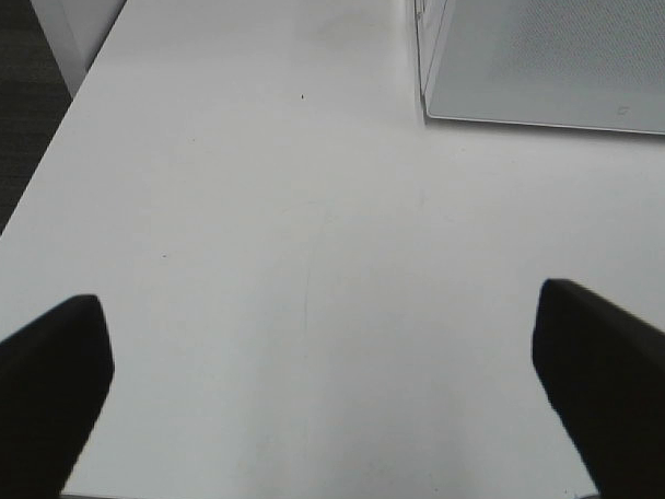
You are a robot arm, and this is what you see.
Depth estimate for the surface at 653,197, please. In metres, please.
0.489 metres
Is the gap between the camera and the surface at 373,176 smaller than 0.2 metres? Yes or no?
no
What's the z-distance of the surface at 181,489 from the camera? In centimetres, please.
33.4 centimetres
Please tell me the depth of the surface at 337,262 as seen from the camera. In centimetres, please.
43.4 centimetres
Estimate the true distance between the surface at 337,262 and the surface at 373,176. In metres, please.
0.101 metres
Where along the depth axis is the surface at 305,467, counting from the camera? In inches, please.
13.6 inches
